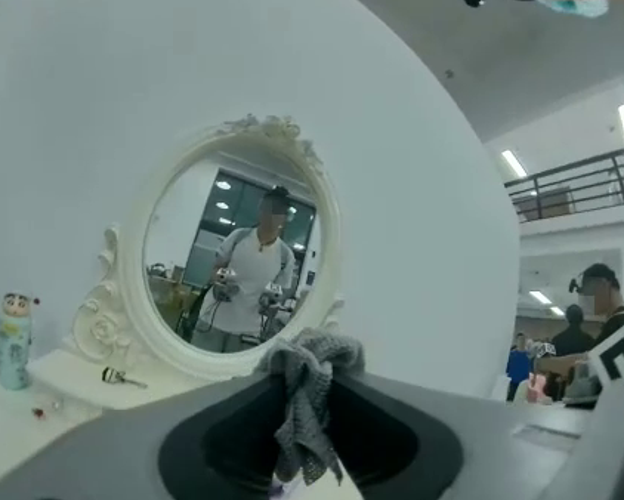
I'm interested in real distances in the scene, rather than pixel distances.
dist the point at column 365, row 321 to the point at column 129, row 157 = 77 cm
front-most of the point at column 163, row 367, the grey cloth at column 305, row 400 = The grey cloth at column 305, row 400
closer: the point at column 354, row 219 or the point at column 129, row 157 = The point at column 129, row 157
distance from the grey cloth at column 305, row 400 to the point at column 167, row 77 = 76 cm
the point at column 280, row 206 depth value = 61 cm
range to the point at column 365, row 321 = 64 cm
